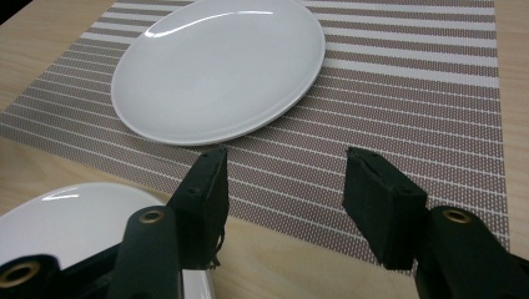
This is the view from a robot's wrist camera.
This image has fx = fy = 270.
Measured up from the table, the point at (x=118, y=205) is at 1.9 centimeters.
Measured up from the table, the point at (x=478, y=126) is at 0.0 centimeters.
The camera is 17.5 centimeters above the table.
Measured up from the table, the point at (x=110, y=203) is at 2.0 centimeters.
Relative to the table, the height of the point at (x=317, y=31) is 1.8 centimeters.
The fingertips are 7.6 centimeters off the table.
